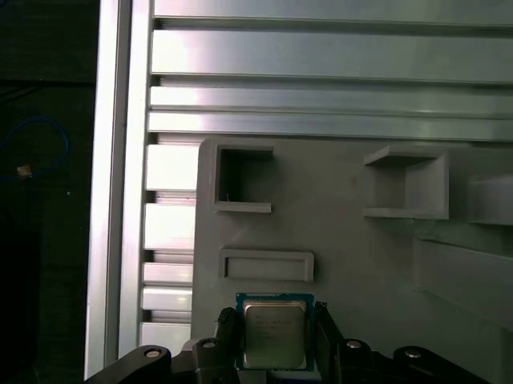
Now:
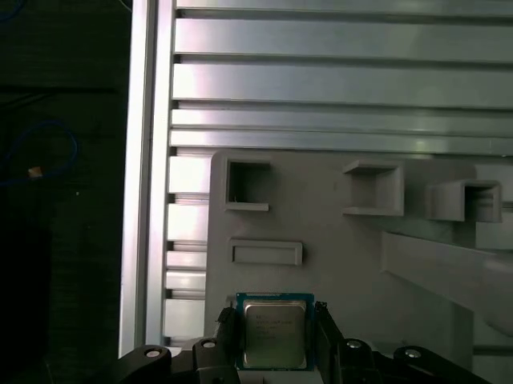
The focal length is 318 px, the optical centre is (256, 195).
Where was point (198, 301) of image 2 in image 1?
[182, 324]
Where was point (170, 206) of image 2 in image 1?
[148, 206]
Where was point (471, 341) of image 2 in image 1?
out of view
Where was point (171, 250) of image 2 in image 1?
[149, 261]
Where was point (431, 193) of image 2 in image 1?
[475, 190]
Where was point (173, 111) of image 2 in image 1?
[152, 89]
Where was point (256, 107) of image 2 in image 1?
[255, 84]
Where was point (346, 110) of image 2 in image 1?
[367, 87]
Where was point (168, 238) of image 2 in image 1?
[146, 246]
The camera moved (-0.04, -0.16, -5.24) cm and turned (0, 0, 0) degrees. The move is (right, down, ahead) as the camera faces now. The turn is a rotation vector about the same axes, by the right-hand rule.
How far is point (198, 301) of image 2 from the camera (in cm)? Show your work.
Match in image 1: (182, 324)
Lens distortion: small
Without the rotation = (182, 324) rotated by (0, 0, 0) degrees = (182, 324)
Disparity in y = 324 - 301 = 23 px
Pixels from centre = 324 - 195 = 129 px
Depth = (focal length * move down - pixels from centre * move ahead) / disparity = (318 * (-0.16) - 129 * (-5.24)) / 23 = (-50.88 - (-675.96)) / 23 = 625.08 / 23 = 27.2 cm
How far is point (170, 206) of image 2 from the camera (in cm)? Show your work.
Match in image 1: (148, 206)
Lens distortion: small
Without the rotation = (148, 206) rotated by (0, 0, 0) degrees = (148, 206)
Disparity in x = 148 - 170 = -22 px
Pixels from centre = 148 - 256 = -108 px
Depth = (focal length * move right - pixels from centre * move ahead) / disparity = (318 * (-0.04) - (-108) * (-5.24)) / (-22) = (-12.72 - 565.92) / (-22) = -578.64 / (-22) = 26.3 cm
